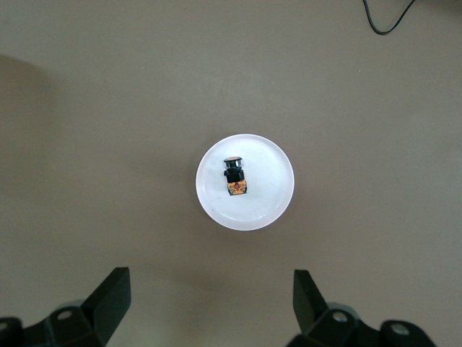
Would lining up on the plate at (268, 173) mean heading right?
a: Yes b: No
a: Yes
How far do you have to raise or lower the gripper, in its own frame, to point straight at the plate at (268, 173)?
1.9 cm up.
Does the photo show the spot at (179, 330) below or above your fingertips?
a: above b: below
b: below
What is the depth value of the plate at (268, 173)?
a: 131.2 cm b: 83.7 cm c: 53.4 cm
c: 53.4 cm
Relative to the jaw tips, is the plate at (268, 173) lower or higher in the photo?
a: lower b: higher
b: higher
